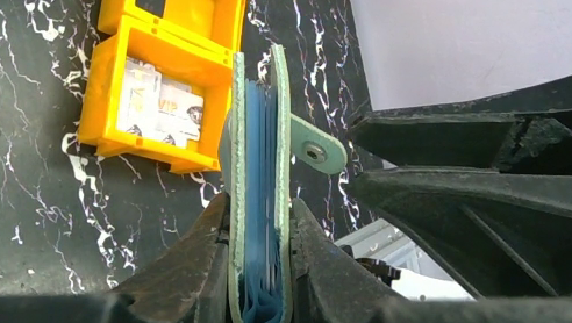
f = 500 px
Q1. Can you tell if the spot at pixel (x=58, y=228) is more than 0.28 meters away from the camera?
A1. yes

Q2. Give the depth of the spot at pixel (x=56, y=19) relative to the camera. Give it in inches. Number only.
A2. 19.0

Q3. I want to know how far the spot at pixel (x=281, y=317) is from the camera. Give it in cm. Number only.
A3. 10.3

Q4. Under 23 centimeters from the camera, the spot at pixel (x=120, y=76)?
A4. no

